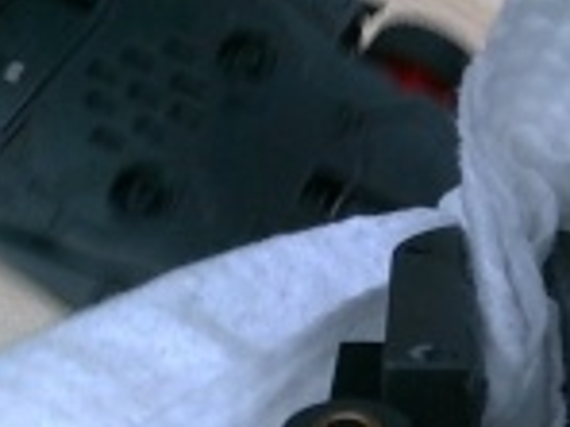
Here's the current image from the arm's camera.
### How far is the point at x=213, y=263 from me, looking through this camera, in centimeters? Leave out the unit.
10.3

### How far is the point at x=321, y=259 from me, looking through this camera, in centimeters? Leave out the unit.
9.9

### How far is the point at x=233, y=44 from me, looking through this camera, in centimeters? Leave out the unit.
13.9

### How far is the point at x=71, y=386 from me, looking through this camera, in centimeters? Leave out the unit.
10.2

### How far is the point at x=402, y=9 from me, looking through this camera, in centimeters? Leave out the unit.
17.5

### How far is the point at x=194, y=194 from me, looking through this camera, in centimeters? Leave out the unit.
12.1

